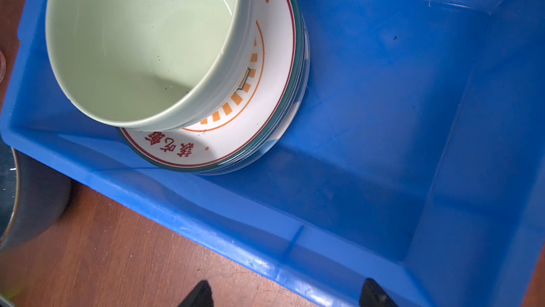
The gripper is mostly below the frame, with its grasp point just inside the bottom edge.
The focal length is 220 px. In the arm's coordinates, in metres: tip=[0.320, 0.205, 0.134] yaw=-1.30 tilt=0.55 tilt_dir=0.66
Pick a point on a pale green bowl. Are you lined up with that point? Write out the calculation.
Pale green bowl: pixel (137, 43)
Where the gripper would land: (296, 263)
Gap right in the picture ≈ -0.151 m
Gap up in the picture ≈ 0.160 m
Picture right, in the arm's axes = (cos(yaw), sin(yaw)) = (cos(-1.30), sin(-1.30)) = (0.267, -0.964)
Picture up, in the arm's axes = (-sin(yaw), cos(yaw)) = (0.964, 0.267)
Move = gap right * picture right + gap up * picture up = -0.151 * (0.267, -0.964) + 0.160 * (0.964, 0.267) = (0.114, 0.188) m
Target = tip + move = (0.320, 0.205) + (0.114, 0.188) = (0.434, 0.393) m
Length of the move = sqrt(0.114^2 + 0.188^2) = 0.220 m
Lined up (within 0.02 m)? 0.220 >= 0.02, so no
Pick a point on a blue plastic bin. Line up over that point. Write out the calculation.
Blue plastic bin: pixel (358, 111)
Where the gripper would land: (296, 263)
Gap right in the picture ≈ 0.044 m
Gap up in the picture ≈ 0.102 m
Picture right, in the arm's axes = (cos(yaw), sin(yaw)) = (cos(-1.30), sin(-1.30)) = (0.267, -0.964)
Picture up, in the arm's axes = (-sin(yaw), cos(yaw)) = (0.964, 0.267)
Move = gap right * picture right + gap up * picture up = 0.044 * (0.267, -0.964) + 0.102 * (0.964, 0.267) = (0.110, -0.015) m
Target = tip + move = (0.320, 0.205) + (0.110, -0.015) = (0.430, 0.190) m
Length of the move = sqrt(0.110^2 + (-0.015)^2) = 0.111 m
Lined up before moving (within 0.02 m)? 0.111 >= 0.02, so no
